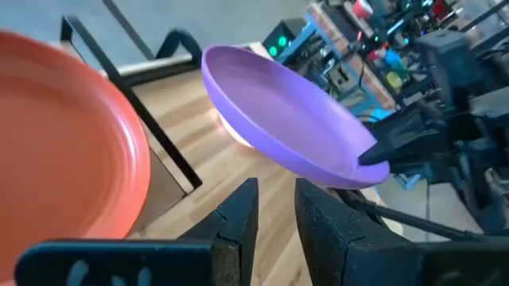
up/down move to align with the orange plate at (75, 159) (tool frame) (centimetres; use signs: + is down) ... +2.5
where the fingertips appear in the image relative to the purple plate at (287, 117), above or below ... below
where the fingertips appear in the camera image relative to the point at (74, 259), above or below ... above
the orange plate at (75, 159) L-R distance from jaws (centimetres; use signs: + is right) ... -15.5
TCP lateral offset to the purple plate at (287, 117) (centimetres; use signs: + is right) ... +2.2
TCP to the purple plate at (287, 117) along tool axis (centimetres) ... 16.4
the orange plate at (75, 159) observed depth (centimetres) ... 20.3
